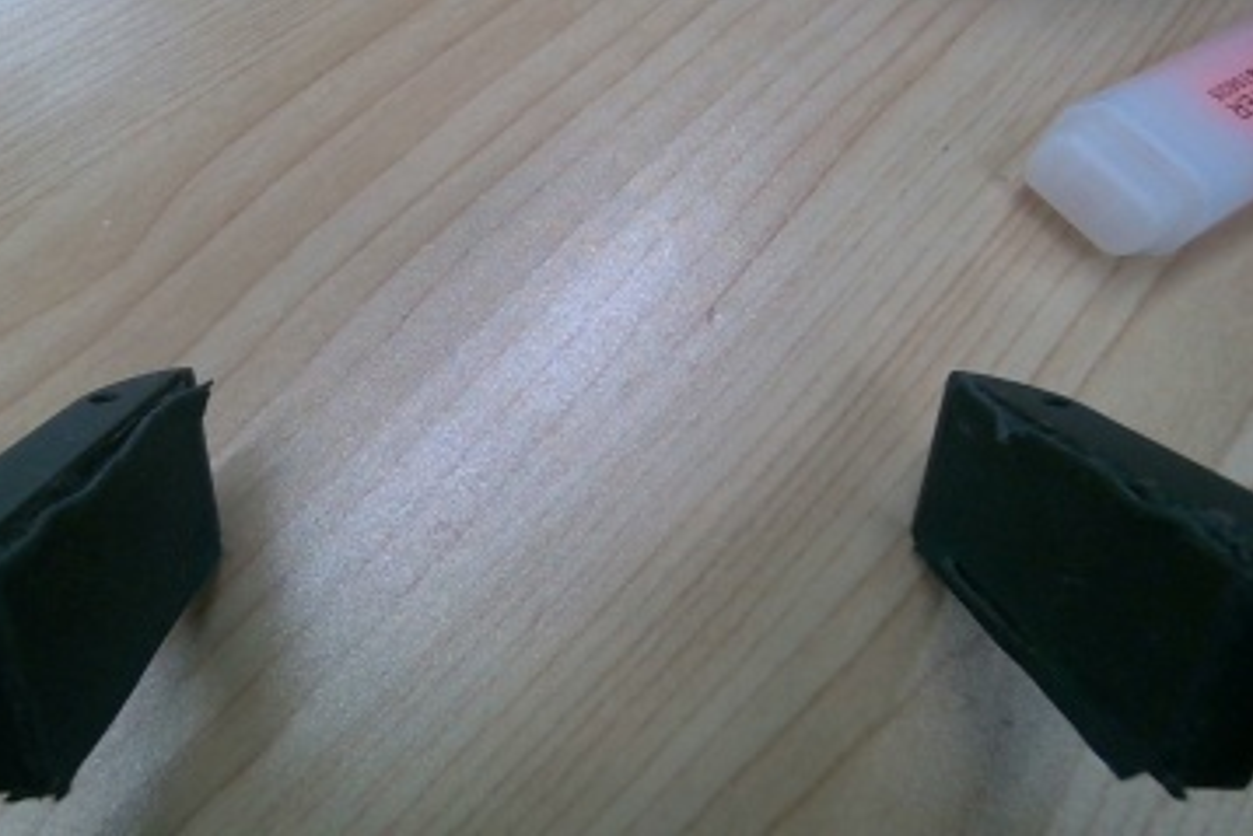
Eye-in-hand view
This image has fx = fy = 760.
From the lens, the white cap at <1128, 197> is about 4 inches away.
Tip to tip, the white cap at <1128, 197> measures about 1 inch.
